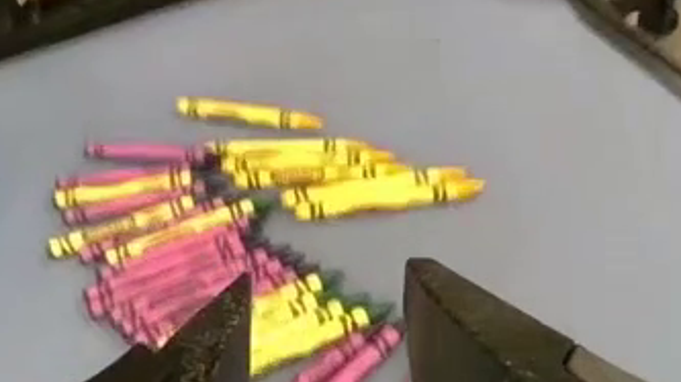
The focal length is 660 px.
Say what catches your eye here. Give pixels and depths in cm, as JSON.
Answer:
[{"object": "crayons", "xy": [228, 240], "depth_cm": 32.1}]

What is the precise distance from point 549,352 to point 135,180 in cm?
31.1

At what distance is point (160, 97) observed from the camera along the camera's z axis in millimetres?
410

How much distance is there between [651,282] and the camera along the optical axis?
29.8 centimetres

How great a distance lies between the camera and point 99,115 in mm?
403

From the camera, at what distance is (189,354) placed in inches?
2.78

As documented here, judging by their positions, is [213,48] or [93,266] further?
[213,48]

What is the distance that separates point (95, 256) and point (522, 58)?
269 millimetres

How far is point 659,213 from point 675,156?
0.132 feet

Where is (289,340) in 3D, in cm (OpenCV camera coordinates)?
(-2.2, 6.3, 28.2)

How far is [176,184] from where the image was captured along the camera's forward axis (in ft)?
1.150

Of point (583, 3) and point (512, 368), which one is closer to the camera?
point (512, 368)

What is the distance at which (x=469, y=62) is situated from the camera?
409 mm

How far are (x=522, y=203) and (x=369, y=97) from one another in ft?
0.365

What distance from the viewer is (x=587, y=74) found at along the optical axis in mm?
394

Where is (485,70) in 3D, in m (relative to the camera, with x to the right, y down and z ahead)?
(0.083, -0.071, 0.402)

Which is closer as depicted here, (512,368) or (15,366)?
(512,368)

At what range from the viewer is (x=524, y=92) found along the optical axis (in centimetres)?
38.7
